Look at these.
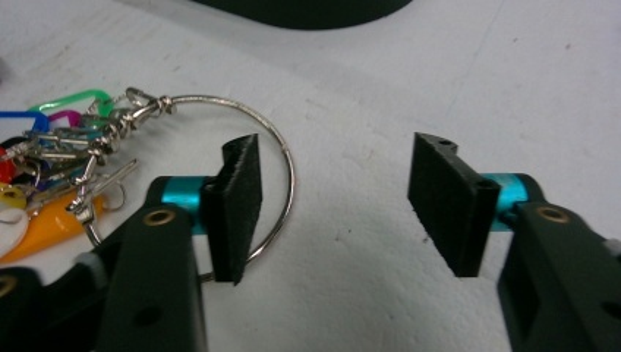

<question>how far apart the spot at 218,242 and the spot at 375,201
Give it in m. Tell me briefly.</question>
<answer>roughly 0.071 m</answer>
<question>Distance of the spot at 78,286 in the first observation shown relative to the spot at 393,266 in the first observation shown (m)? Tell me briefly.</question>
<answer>Best guess: 0.093 m.</answer>
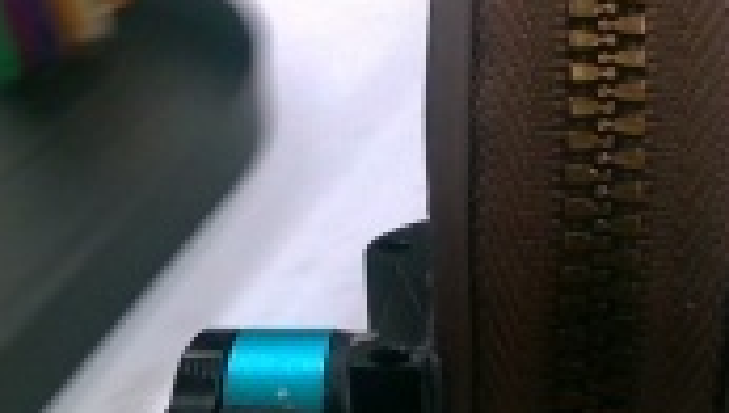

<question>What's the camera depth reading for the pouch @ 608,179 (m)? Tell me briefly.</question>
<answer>Depth: 0.074 m.</answer>
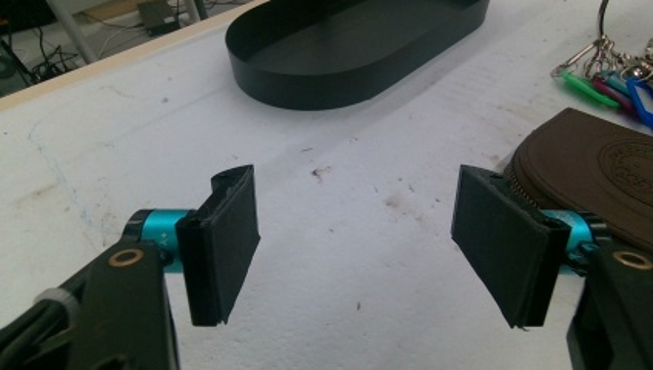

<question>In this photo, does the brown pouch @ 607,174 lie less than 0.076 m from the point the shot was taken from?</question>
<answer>No.</answer>
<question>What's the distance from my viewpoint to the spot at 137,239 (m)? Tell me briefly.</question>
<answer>The spot at 137,239 sits about 0.078 m away.</answer>
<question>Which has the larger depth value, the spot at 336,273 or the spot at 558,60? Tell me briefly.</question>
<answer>The spot at 558,60.</answer>
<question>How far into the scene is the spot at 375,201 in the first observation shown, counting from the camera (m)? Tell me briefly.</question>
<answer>It's about 0.129 m away.</answer>
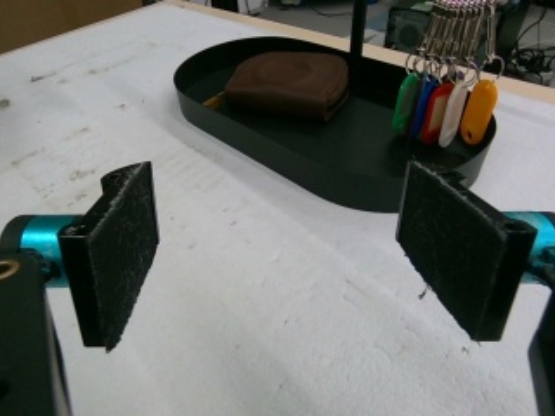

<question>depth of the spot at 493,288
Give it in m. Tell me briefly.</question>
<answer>Approximately 0.076 m.</answer>
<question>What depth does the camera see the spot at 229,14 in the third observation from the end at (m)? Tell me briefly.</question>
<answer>Its depth is about 0.354 m.</answer>
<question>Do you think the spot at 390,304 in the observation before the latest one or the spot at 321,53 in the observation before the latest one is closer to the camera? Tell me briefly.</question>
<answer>The closer one is the spot at 390,304 in the observation before the latest one.</answer>
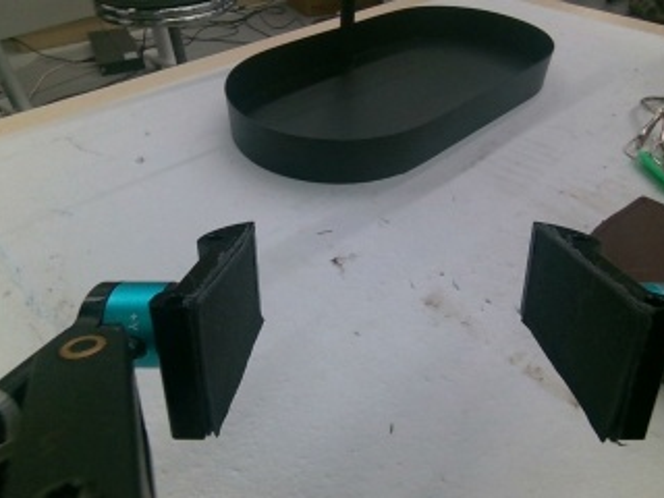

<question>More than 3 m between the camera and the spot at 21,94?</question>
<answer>No.</answer>
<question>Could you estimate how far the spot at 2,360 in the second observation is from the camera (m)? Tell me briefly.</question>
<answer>I'd say 0.222 m.</answer>
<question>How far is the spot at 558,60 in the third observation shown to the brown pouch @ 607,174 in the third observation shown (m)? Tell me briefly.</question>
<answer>Just about 0.173 m.</answer>
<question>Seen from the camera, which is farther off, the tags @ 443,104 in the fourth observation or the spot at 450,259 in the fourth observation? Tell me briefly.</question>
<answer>The tags @ 443,104 in the fourth observation is the more distant one.</answer>
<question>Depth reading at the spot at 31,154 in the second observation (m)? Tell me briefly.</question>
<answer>Roughly 0.329 m from the viewpoint.</answer>
